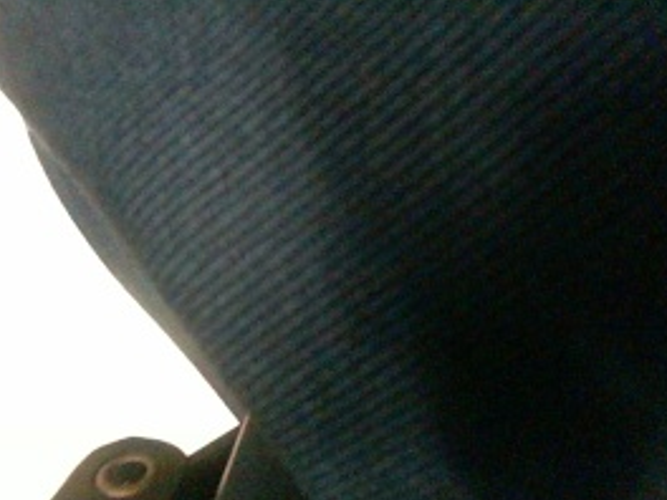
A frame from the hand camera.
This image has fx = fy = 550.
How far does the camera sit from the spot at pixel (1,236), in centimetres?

Approximately 18.8 centimetres.

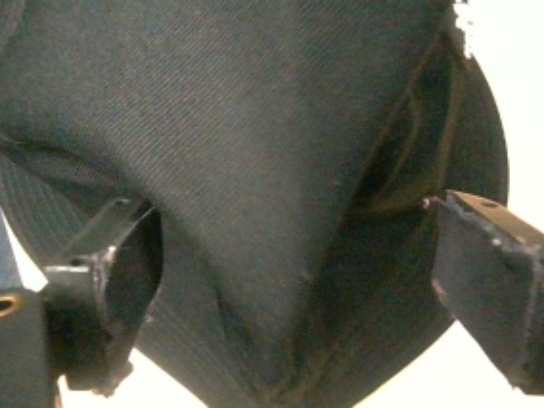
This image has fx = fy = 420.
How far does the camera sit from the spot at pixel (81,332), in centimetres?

Approximately 7.1 centimetres.

